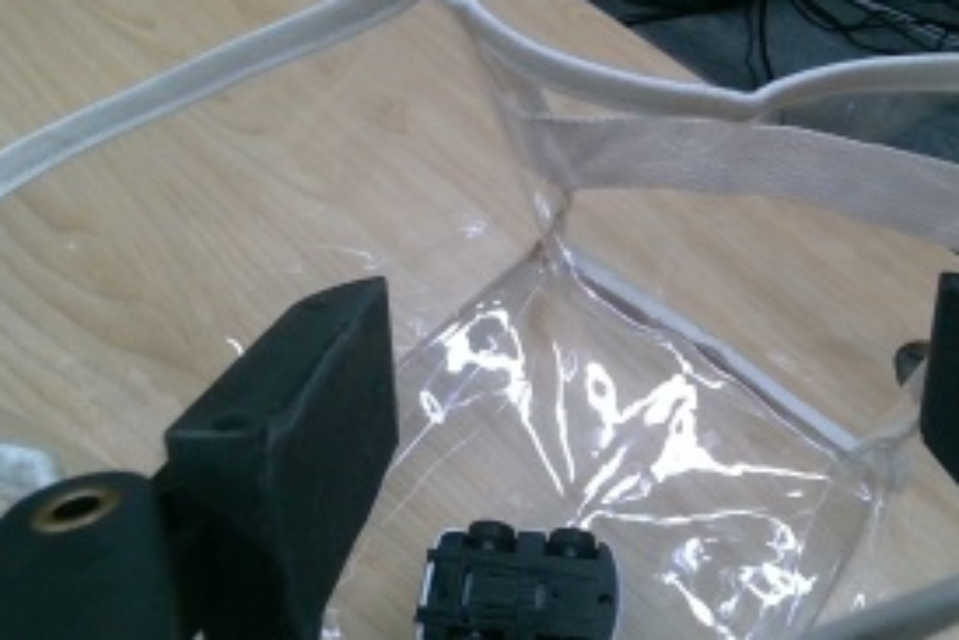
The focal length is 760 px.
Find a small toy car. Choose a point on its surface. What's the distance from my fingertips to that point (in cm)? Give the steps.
Where the fingertips would meet: at (654, 309), depth ≈ 11.2 cm
Small toy car: at (519, 596), depth ≈ 24.0 cm
Forward = object depth − fingertip depth = 24.0 − 11.2 = 12.8 cm
Right of the fingertips ≈ -3.2 cm
Down from the fingertips ≈ 9.8 cm
Distance = √(forward² + right² + down²) = √(12.8² + (-3.2)² + 9.8²) = 16.4 cm
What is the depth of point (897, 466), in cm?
33.4
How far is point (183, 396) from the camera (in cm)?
30.9
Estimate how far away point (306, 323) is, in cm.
8.1
